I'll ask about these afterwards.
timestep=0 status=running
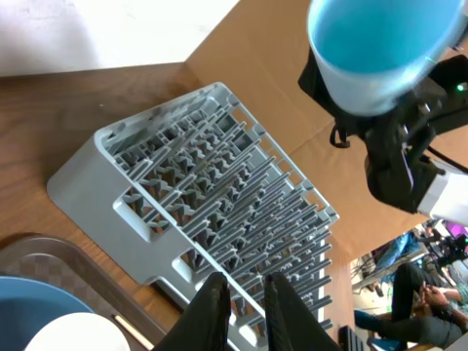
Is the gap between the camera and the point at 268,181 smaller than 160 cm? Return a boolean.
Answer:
True
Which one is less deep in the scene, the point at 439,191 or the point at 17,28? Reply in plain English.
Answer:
The point at 439,191 sits closer.
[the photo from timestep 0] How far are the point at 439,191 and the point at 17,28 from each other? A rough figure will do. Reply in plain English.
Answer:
Roughly 51 cm in a straight line.
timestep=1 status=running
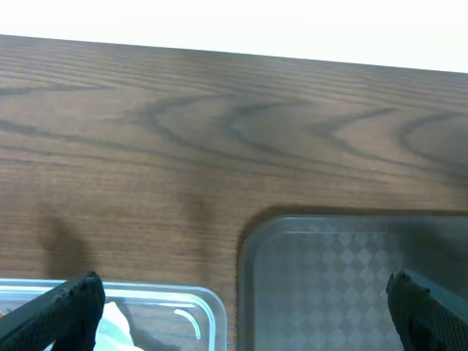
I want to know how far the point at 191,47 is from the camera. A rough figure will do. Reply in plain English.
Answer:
I'd estimate 39 cm.
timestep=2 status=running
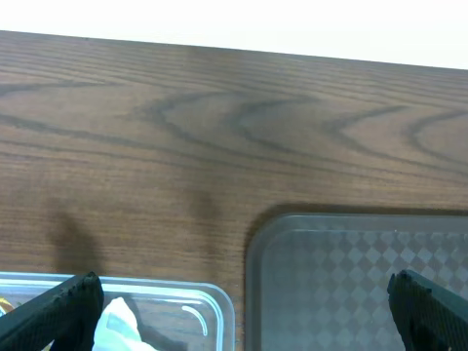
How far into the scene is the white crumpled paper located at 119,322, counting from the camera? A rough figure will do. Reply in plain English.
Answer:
That's 27 cm.
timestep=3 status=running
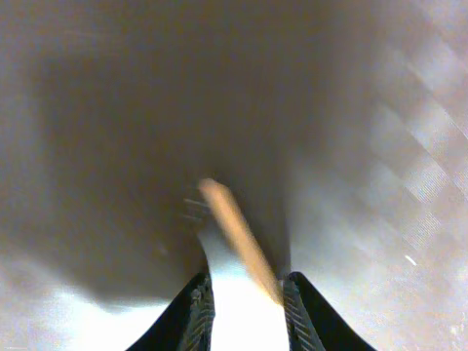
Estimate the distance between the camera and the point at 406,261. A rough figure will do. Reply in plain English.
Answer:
Estimated at 11 cm.
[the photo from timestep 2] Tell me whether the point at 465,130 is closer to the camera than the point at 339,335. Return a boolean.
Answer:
False
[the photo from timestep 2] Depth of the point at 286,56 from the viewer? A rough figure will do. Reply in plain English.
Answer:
Looks like 39 cm.
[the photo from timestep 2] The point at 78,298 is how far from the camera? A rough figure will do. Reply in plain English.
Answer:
Depth: 8 cm.
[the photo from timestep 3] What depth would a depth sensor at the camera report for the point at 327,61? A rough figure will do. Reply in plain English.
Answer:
Maybe 9 cm.
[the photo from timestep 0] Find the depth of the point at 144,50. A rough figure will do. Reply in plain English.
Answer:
Maybe 69 cm.
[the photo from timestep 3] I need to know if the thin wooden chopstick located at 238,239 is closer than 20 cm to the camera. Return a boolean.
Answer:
True
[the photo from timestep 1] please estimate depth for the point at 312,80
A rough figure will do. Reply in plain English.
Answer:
It's about 38 cm away.
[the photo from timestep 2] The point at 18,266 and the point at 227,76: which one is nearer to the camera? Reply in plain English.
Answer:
The nearer one is the point at 18,266.
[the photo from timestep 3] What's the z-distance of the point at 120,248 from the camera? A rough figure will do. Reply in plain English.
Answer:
Around 9 cm.
